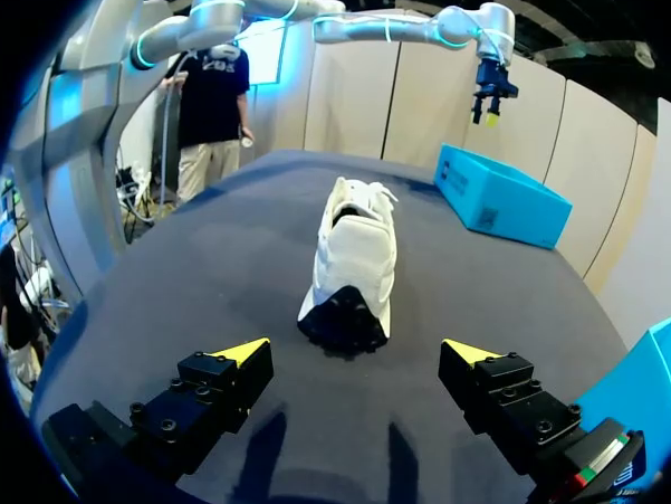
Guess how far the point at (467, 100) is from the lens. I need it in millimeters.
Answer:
Depth: 1379mm.
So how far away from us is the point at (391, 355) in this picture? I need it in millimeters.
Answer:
It's roughly 205mm from the lens.
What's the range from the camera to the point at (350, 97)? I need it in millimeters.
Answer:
I'd estimate 1518mm.
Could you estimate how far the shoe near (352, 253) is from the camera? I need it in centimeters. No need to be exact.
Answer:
The shoe near (352, 253) sits about 17cm away.
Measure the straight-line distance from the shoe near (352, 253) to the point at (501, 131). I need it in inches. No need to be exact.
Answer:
That's roughly 80in.
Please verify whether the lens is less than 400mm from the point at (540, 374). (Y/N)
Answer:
Y.
